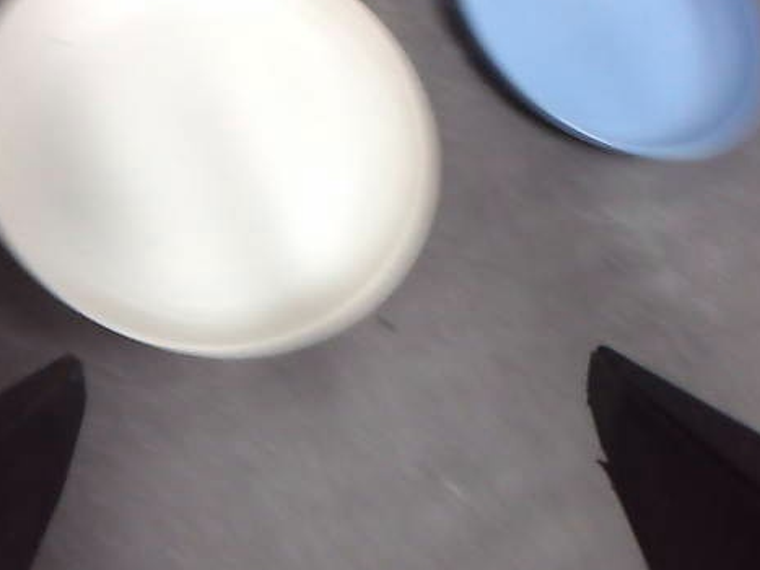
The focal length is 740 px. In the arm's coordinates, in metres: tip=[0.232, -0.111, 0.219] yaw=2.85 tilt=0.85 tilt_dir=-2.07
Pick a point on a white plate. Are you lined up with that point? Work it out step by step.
White plate: pixel (199, 132)
Where the gripper would land if lowered straight down: (231, 488)
Offset right in the image ≈ -0.025 m
Offset up in the image ≈ 0.155 m
Image right, in the arm's axes = (cos(yaw), sin(yaw)) = (cos(2.85), sin(2.85)) = (-0.958, 0.287)
Image up, in the arm's axes = (-sin(yaw), cos(yaw)) = (-0.287, -0.958)
Move = offset right × image right + offset up × image up = -0.025 × (-0.958, 0.287) + 0.155 × (-0.287, -0.958) = (-0.021, -0.156) m
Goal = tip + move = (0.232, -0.111) + (-0.021, -0.156) = (0.211, -0.267) m
Length of the move = √((-0.021)² + (-0.156)²) = 0.157 m
Lined up (within 0.02 m)? 0.157 ≥ 0.02, so no
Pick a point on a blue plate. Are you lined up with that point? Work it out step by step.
Blue plate: pixel (607, 2)
Where the gripper would land if lowered straight down: (231, 488)
Offset right in the image ≈ 0.211 m
Offset up in the image ≈ 0.277 m
Image right, in the arm's axes = (cos(yaw), sin(yaw)) = (cos(2.85), sin(2.85)) = (-0.958, 0.287)
Image up, in the arm's axes = (-sin(yaw), cos(yaw)) = (-0.287, -0.958)
Move = offset right × image right + offset up × image up = 0.211 × (-0.958, 0.287) + 0.277 × (-0.287, -0.958) = (-0.282, -0.205) m
Goal = tip + move = (0.232, -0.111) + (-0.282, -0.205) = (-0.050, -0.316) m
Length of the move = √((-0.282)² + (-0.205)²) = 0.349 m
Lined up (within 0.02 m)? 0.349 ≥ 0.02, so no
